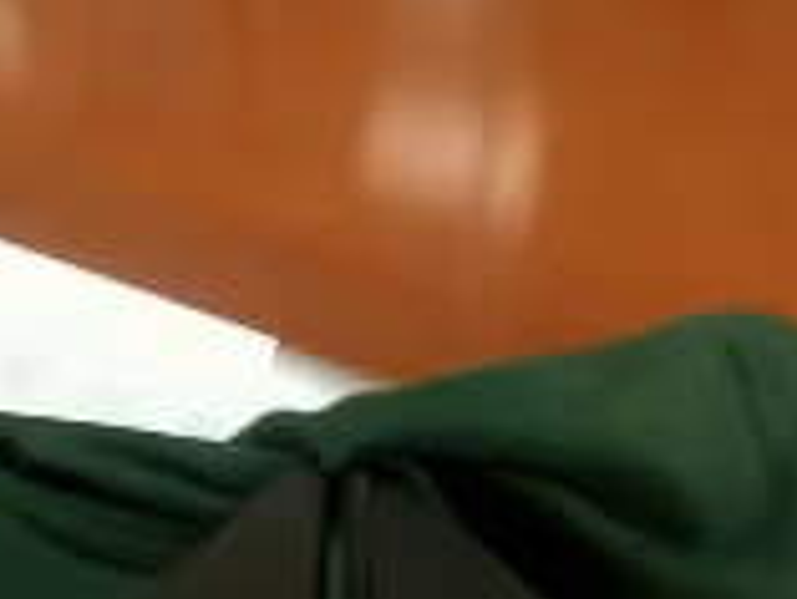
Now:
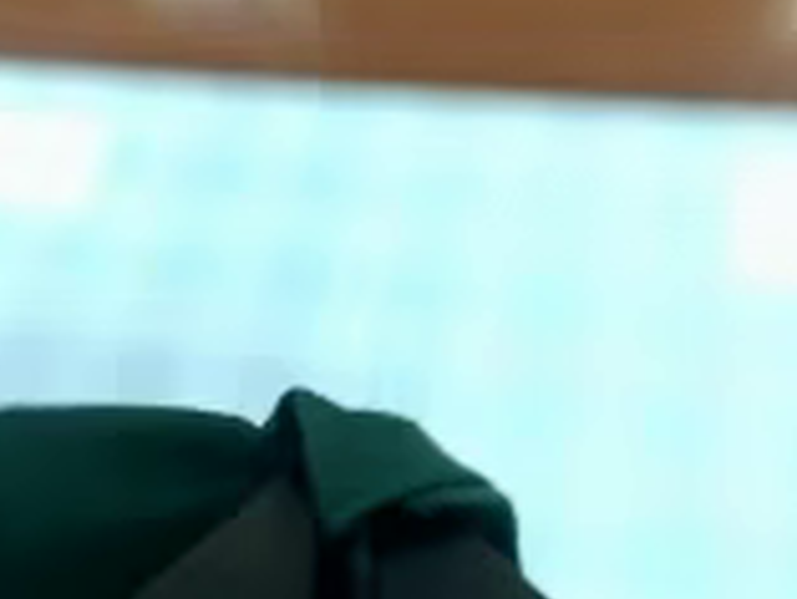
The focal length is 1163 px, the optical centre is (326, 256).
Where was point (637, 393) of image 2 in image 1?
out of view
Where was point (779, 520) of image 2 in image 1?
out of view
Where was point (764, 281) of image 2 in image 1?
out of view
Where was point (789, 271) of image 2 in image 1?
out of view
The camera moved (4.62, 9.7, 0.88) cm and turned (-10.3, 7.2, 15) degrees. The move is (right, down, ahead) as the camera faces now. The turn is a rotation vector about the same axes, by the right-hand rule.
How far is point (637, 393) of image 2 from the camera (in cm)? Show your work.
In image 1: out of view, so can't triangulate
Depth ~ 63.2 cm
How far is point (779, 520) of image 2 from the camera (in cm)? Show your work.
In image 1: out of view, so can't triangulate
Depth ~ 58.6 cm
